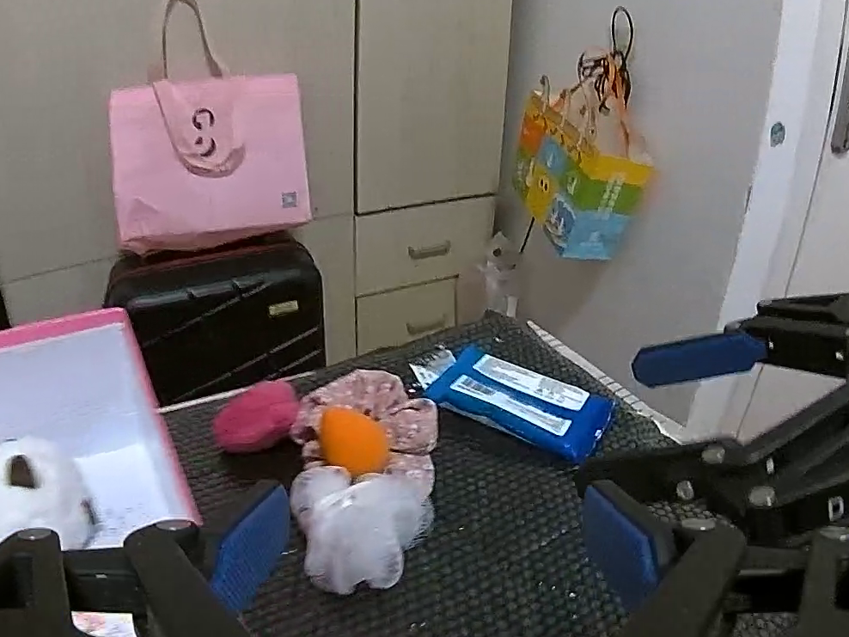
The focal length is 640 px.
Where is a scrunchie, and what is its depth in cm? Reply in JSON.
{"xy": [413, 414], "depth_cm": 42.2}
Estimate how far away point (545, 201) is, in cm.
107.4
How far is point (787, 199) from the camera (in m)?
0.821
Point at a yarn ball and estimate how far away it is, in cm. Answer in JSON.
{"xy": [254, 419], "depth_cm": 40.8}
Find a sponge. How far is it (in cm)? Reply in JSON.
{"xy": [355, 442], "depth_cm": 37.7}
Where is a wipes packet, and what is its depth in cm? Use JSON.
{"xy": [521, 401], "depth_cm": 46.7}
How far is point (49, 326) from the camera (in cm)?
34.9
